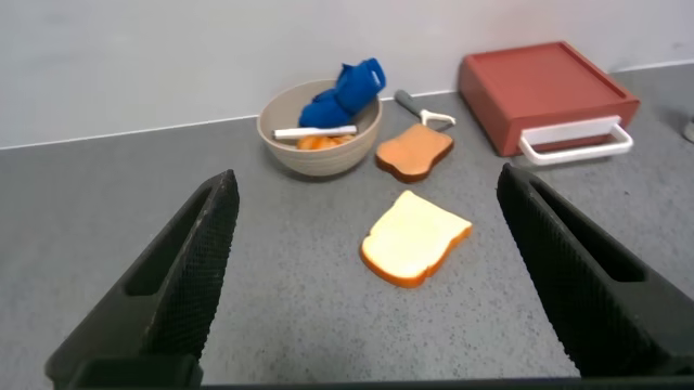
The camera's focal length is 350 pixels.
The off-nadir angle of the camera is 43 degrees.
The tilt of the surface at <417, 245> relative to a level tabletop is 1 degree.
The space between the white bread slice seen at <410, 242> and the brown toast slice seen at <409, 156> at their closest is 1.3 in.
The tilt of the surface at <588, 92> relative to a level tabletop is 1 degree.
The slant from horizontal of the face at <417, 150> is 2 degrees.
